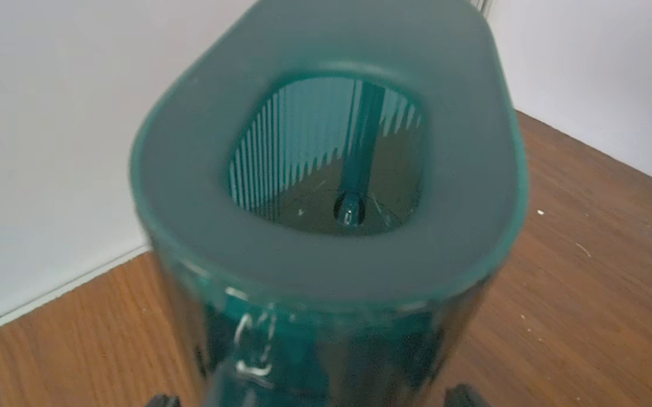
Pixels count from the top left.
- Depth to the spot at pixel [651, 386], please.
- 25.0 centimeters
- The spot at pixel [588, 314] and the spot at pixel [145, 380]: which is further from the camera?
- the spot at pixel [588, 314]
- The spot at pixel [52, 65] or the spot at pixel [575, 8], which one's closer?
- the spot at pixel [52, 65]
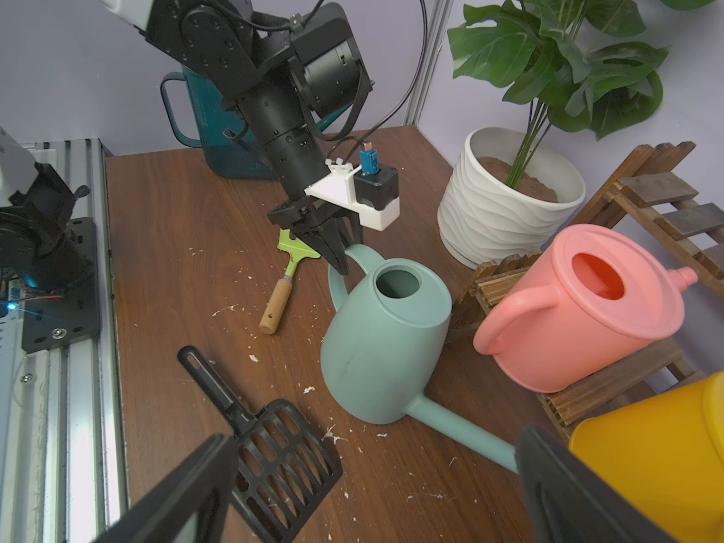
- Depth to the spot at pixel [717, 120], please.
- 37.8 centimeters
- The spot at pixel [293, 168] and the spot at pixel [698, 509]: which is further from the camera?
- the spot at pixel [293, 168]
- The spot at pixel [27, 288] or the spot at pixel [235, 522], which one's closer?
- the spot at pixel [235, 522]
